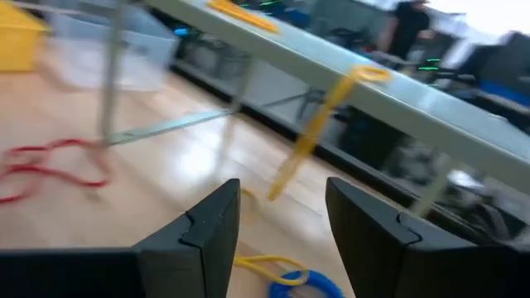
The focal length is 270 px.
**can u tell if the basket at column 150, row 41 is left or right of gripper**
left

**In the photo, does the small yellow box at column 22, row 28 appear to the left of the hand? Write 1 for yes and 0 for no.**
1

**Estimate the distance between the camera and the small yellow box. A rough figure will do.**
about 292 mm

**Work out how far the basket at column 150, row 41 is from the camera's viewpoint. A rough figure will do.**
about 353 mm

